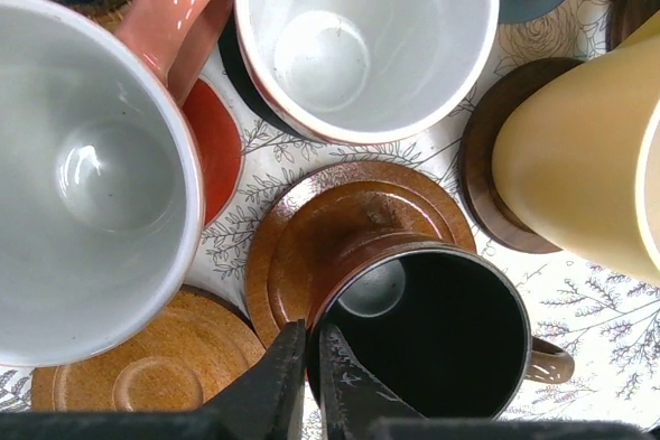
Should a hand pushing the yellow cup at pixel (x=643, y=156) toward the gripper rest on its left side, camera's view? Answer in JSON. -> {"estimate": "no"}
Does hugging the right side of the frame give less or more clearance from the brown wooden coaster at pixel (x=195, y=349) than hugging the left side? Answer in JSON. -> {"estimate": "more"}
